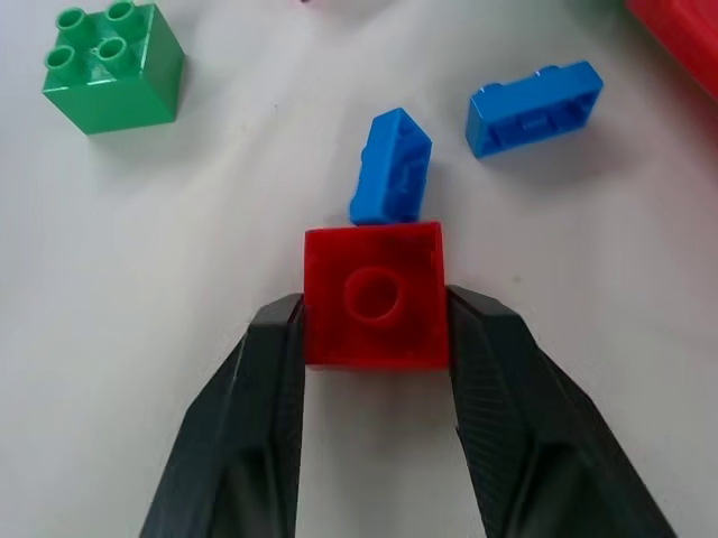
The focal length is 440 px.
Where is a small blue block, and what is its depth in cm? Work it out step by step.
Pixel: (392, 167)
Edges: (361, 163), (426, 176)
Span in the image = sqrt((426 - 361)^2 + (176 - 163)^2) = 66 px
Real span: about 1.8 cm
Distance from the camera = focal length * real span / span in the image = 440 * 1.8 / 66 = 12.0 cm
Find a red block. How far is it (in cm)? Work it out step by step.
Pixel: (376, 294)
Edges: (376, 224), (376, 369)
Span in the image = 369 - 224 = 145 px
Real span: about 3.1 cm
Distance from the camera = focal length * real span / span in the image = 440 * 3.1 / 145 = 9.4 cm
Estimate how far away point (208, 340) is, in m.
0.119
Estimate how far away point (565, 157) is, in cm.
12.3
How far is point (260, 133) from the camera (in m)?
0.144
